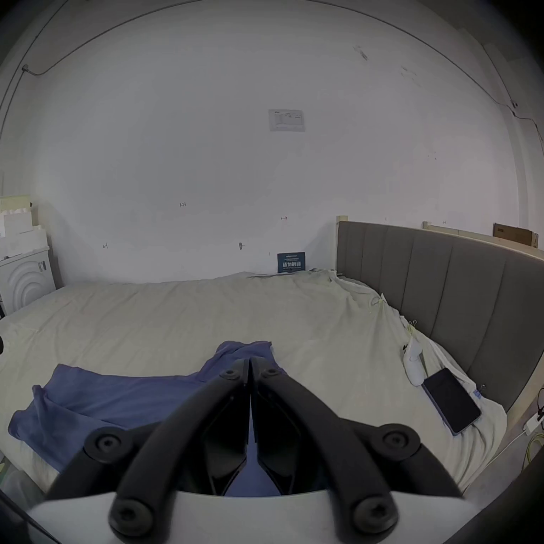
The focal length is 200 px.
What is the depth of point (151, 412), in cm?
30.7
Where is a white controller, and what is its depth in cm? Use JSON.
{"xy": [414, 369], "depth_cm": 32.2}
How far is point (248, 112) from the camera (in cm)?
98.4
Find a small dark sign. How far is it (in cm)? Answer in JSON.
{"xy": [287, 261], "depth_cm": 124.2}
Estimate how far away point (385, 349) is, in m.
0.424
